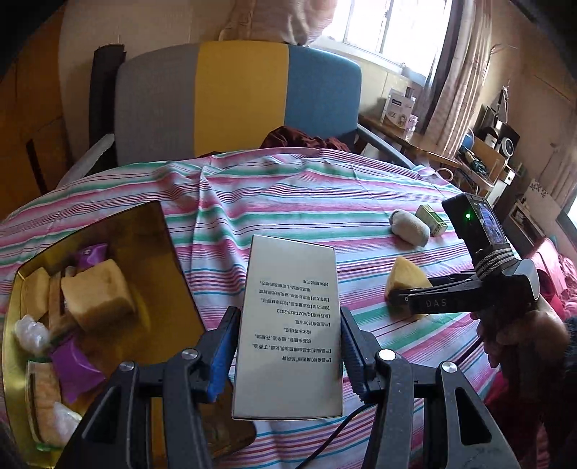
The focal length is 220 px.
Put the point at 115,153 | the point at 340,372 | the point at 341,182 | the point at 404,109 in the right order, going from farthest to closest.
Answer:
the point at 404,109, the point at 115,153, the point at 341,182, the point at 340,372

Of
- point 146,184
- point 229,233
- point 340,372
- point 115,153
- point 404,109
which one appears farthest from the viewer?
point 404,109

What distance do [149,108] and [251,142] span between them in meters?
0.484

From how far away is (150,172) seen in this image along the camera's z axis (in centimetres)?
37.6

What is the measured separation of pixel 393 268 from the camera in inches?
10.32

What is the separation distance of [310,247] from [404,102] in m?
1.330

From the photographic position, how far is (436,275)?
309mm

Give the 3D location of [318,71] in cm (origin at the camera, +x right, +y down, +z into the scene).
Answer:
(14.3, -79.8, 72.8)

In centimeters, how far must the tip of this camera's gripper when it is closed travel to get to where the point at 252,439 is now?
12.6

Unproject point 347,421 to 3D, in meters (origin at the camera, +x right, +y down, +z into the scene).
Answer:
(0.055, 0.152, 0.151)

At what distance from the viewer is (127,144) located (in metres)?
0.686

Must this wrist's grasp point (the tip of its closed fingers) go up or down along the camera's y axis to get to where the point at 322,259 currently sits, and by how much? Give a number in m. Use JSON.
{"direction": "up", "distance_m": 0.031}

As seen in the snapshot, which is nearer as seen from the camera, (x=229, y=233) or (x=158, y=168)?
(x=229, y=233)

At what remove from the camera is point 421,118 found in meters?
1.202

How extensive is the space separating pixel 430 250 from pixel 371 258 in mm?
149

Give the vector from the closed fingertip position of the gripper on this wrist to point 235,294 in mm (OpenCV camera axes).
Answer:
(-55, 10, 101)

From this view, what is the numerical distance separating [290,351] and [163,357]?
0.154m

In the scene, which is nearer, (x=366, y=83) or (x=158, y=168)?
(x=158, y=168)

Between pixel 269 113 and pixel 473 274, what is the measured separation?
0.900m

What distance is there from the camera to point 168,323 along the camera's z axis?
0.643ft

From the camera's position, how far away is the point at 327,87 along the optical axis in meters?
0.779

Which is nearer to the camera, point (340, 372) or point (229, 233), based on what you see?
point (340, 372)

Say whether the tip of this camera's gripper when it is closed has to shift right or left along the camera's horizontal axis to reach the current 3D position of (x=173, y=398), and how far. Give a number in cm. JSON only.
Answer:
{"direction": "left", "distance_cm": 3.5}

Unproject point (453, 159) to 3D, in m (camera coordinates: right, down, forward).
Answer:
(1.033, -0.572, 0.988)

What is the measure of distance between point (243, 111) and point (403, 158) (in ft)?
2.200

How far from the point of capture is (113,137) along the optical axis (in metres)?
0.633

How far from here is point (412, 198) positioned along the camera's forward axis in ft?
1.563
